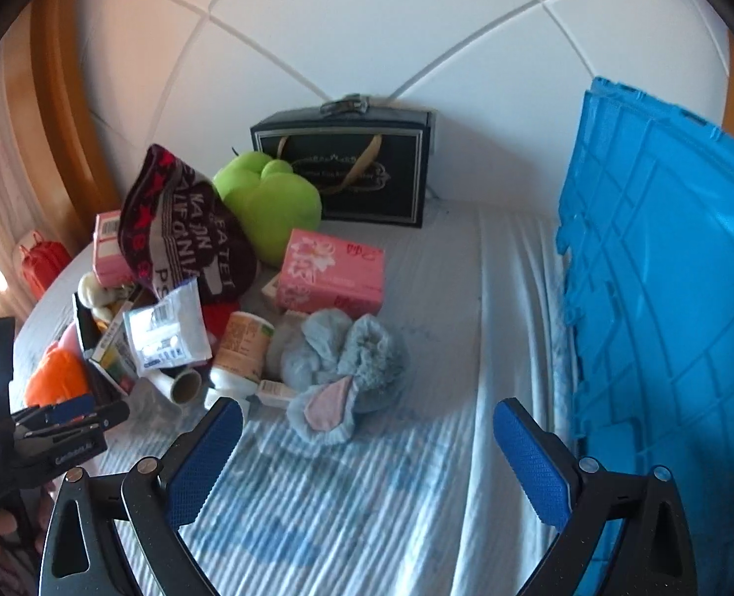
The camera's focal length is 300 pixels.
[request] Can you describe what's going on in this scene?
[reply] A pile of assorted items, including soft toys, boxes and packets, sits on a striped sheet in front of a padded white headboard. A plastic crate stands on the right, and the jaws of a gripper reach in from the bottom. Part of another gripper-like device is visible on the left.
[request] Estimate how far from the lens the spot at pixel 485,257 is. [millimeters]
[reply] 425 mm.
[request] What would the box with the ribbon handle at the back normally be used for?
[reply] Packaging and carrying a gift
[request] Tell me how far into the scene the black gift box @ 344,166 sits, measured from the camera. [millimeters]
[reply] Roughly 433 mm.
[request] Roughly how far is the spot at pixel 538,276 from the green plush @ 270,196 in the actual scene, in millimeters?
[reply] Around 385 mm, point to point.
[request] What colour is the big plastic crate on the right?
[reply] The crate is bright blue.
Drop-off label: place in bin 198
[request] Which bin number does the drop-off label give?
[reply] Bin 198
